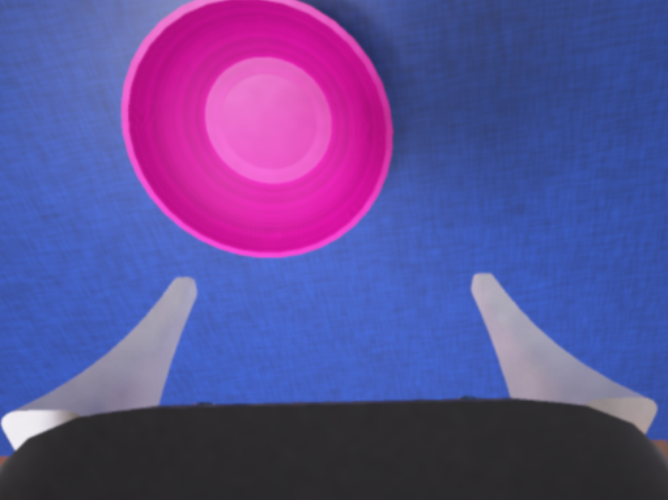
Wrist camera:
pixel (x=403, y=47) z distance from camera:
249mm
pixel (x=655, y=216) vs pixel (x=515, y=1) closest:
Pixel (x=515, y=1)
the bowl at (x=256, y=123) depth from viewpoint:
266mm
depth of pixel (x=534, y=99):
261mm
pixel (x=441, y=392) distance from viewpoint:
375mm
